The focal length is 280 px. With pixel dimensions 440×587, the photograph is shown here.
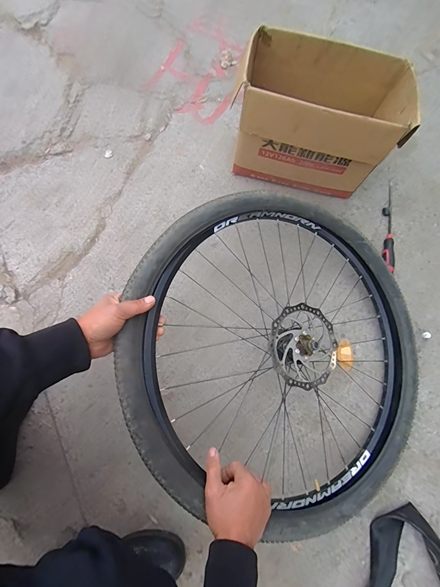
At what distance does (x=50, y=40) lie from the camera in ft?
2.96

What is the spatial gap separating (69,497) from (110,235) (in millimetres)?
575

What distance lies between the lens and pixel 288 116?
1.883 feet

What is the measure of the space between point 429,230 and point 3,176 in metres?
1.18

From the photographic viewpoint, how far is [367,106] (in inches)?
27.59

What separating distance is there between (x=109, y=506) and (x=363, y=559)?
50.6cm

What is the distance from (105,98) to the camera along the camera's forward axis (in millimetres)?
844

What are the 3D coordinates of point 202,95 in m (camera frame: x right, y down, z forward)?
(-0.056, -0.616, 0.868)

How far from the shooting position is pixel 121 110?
0.83 metres

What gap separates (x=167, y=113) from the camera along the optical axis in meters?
0.83

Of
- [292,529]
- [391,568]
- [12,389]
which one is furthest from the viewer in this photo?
[391,568]

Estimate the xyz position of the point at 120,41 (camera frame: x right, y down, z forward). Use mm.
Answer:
(-326, -824, 911)

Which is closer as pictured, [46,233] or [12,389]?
[12,389]

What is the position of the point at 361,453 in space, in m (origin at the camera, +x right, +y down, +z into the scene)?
(0.287, 0.324, 0.564)

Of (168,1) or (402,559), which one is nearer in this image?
(402,559)

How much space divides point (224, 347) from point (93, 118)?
0.76 metres

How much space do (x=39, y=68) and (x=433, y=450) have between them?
57.98 inches

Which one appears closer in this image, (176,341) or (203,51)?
(176,341)

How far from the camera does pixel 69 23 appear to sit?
93.3 cm

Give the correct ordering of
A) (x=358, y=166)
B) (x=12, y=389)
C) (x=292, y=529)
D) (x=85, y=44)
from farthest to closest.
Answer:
(x=85, y=44) > (x=358, y=166) > (x=292, y=529) > (x=12, y=389)

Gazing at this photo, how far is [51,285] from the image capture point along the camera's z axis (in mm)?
672

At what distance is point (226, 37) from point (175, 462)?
122.7cm

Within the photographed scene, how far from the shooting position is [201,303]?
675mm
